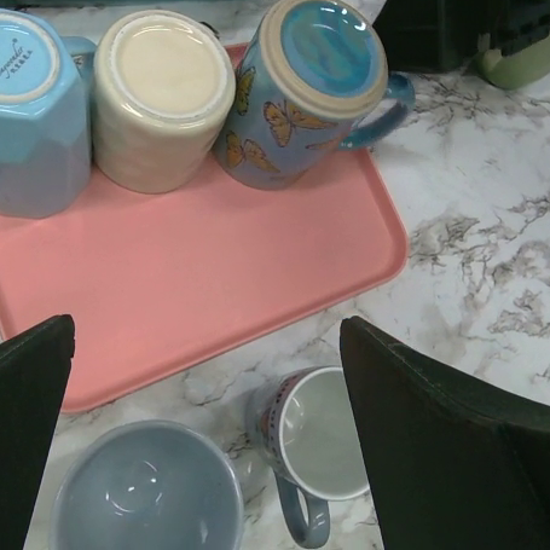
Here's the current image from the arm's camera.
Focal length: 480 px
To bring the pink tray at column 178, row 277 to the horizontal middle of the image, push it to the right.
To avoid the pale blue mug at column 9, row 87, the gripper should sidestep right.
Along the image's vertical axis, the pale blue mug is displaced from the pink tray at column 178, row 277 in this direction: up.
